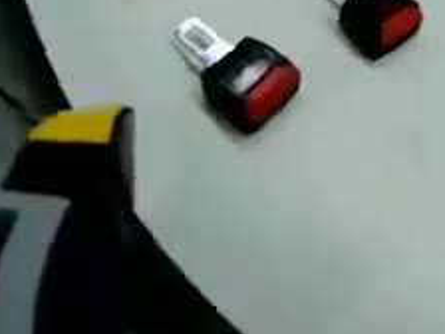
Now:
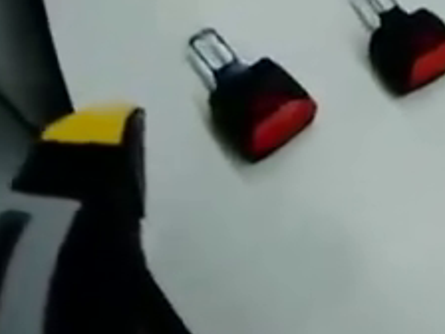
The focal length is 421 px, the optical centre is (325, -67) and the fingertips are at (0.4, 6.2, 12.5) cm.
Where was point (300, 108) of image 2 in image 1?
[287, 78]
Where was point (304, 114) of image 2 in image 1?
[291, 83]
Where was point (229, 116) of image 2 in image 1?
[219, 91]
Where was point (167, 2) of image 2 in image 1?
[149, 3]
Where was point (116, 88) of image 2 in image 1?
[107, 81]
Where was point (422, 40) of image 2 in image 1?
[386, 9]
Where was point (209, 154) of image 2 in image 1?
[204, 127]
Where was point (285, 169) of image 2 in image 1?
[278, 136]
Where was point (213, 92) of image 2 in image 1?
[202, 71]
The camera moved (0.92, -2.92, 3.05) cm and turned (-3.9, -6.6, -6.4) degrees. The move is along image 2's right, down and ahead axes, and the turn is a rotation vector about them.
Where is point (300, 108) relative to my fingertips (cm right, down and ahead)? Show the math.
Same point in image 1: (287, 78)
Lens distortion: too large to triangulate
Depth ≈ 21.1 cm
Right of the camera ≈ -1.3 cm
Down from the camera ≈ 9.3 cm
Offset = (right, down, depth) − fingertips = (-1.3, 9.3, 21.1) − (0.4, 6.2, 12.5) = (-1.7, 3.1, 8.6) cm
Between the fingers? no
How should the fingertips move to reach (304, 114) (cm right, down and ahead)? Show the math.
Same point in image 1: (291, 83)
Lens distortion: too large to triangulate
Depth ≈ 21.3 cm
Right of the camera ≈ -1.1 cm
Down from the camera ≈ 9.8 cm
Offset = (right, down, depth) − fingertips = (-1.1, 9.8, 21.3) − (0.4, 6.2, 12.5) = (-1.5, 3.6, 8.8) cm
Between the fingers? no
